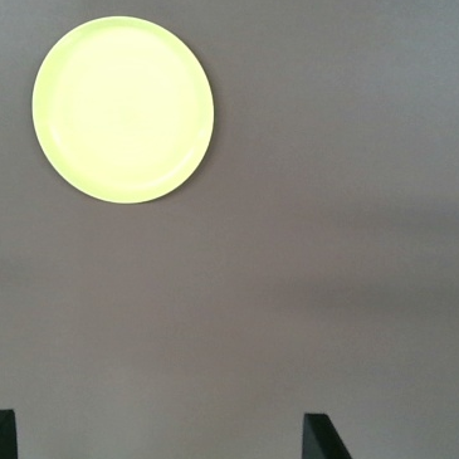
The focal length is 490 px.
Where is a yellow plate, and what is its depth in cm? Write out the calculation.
Position in the image: (122, 98)
Opposite edges: (123, 16), (123, 201)
Apparent span = 201 - 16 = 185 px
True span ≈ 18.5 cm
Distance = focal length * true span / apparent span = 490 * 18.5 / 185 = 49.0 cm
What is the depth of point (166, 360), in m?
0.602
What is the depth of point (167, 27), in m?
0.484
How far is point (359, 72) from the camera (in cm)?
49.3
